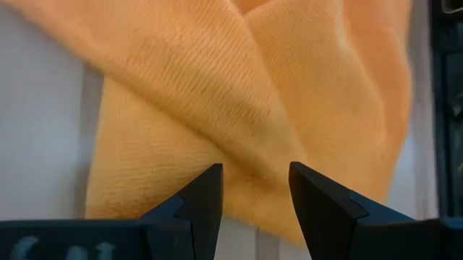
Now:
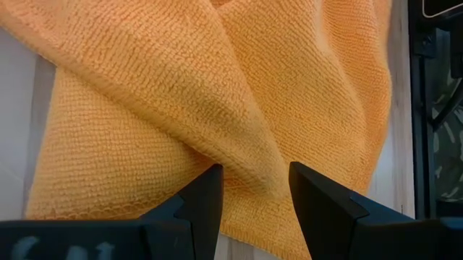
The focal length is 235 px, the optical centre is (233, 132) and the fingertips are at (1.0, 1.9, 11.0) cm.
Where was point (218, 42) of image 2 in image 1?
[246, 47]
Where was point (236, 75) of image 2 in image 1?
[262, 76]
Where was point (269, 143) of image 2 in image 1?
[292, 140]
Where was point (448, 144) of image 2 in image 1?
out of view
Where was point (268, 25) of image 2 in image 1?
[292, 28]
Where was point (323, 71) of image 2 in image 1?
[344, 69]
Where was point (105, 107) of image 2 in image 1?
[147, 111]
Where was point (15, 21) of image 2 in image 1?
[67, 33]
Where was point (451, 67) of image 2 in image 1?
out of view
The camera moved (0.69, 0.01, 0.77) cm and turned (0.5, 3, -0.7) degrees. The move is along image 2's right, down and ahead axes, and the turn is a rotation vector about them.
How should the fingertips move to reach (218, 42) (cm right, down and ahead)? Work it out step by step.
Match in image 1: (246, 47)
Lens distortion: small
With the camera's turn undone = (246, 47) rotated by (-0.5, -3, 0.7) degrees = (235, 50)
Disparity in x = 235 - 218 = 17 px
Pixels from centre = 235 - 233 = 2 px
Depth = (focal length * move right - pixels from centre * move ahead) / disparity = (235 * 0.69 - 2 * 0.77) / 17 = (162.15 - 1.54) / 17 = 160.61 / 17 = 9.4 cm
Right of the camera = (x - centre x) * depth / focal length = (218 - 233) * 9.4 / 235 = -0.6 cm
Down from the camera = (y - centre y) * depth / focal length = (42 - 132) * 9.4 / 235 = -3.6 cm
From the fingertips = (right, down, depth) - fingertips = (-0.6, -3.6, 9.4) - (1.0, 1.9, 11.0) = (-1.6, -5.5, -1.6) cm
Between the fingers? no
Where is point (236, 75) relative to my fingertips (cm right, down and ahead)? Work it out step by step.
Match in image 1: (262, 76)
Lens distortion: small
With the camera's turn undone = (262, 76) rotated by (-0.5, -3, 0.7) degrees = (250, 79)
Disparity in x = 250 - 236 = 14 px
Pixels from centre = 250 - 233 = 17 px
Depth = (focal length * move right - pixels from centre * move ahead) / disparity = (235 * 0.69 - 17 * 0.77) / 14 = (162.15 - 13.09) / 14 = 149.06 / 14 = 10.6 cm
Right of the camera = (x - centre x) * depth / focal length = (236 - 233) * 10.6 / 235 = 0.1 cm
Down from the camera = (y - centre y) * depth / focal length = (75 - 132) * 10.6 / 235 = -2.6 cm
From the fingertips = (right, down, depth) - fingertips = (0.1, -2.6, 10.6) - (1.0, 1.9, 11.0) = (-0.9, -4.5, -0.4) cm
Between the fingers? no
